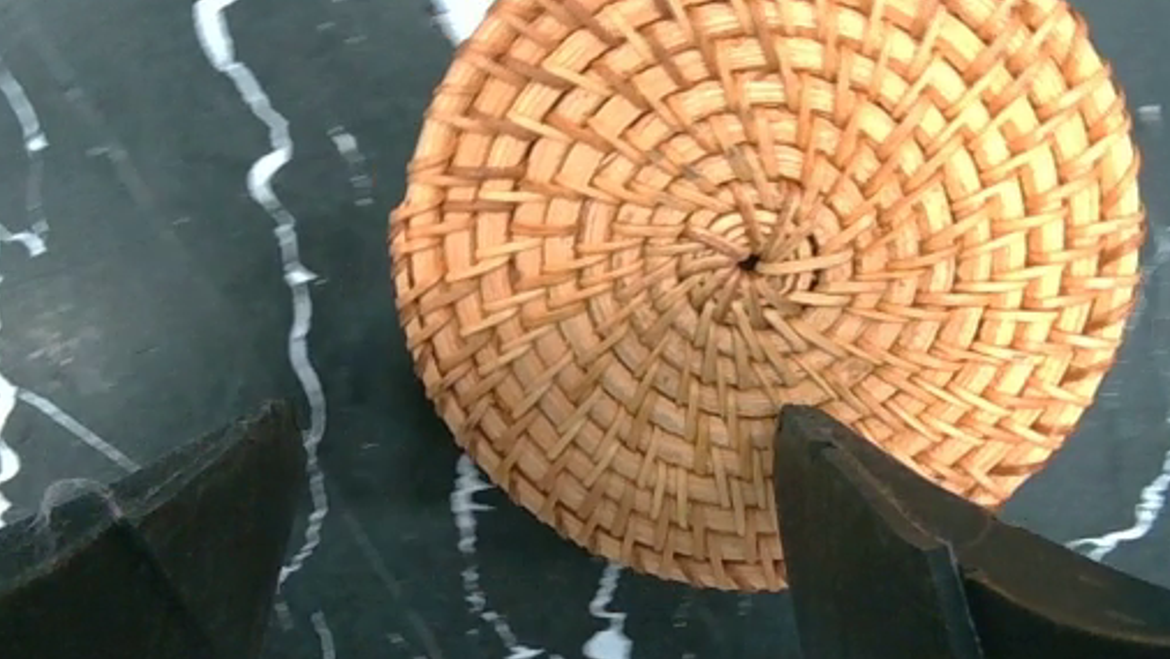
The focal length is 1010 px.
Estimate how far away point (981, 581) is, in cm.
8.0
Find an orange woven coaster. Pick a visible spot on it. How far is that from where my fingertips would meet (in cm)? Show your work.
Where the fingertips would meet: at (529, 427), depth ≈ 14.9 cm
Orange woven coaster: at (773, 195), depth ≈ 14.2 cm
Ahead = object depth − fingertip depth = 14.2 − 14.9 = -0.7 cm
Right of the fingertips ≈ 3.5 cm
Down from the fingertips ≈ -3.4 cm
Total distance = √(ahead² + right² + down²) = √((-0.7)² + 3.5² + (-3.4)²) = 4.9 cm
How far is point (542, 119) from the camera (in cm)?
14.3
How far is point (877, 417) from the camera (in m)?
0.15
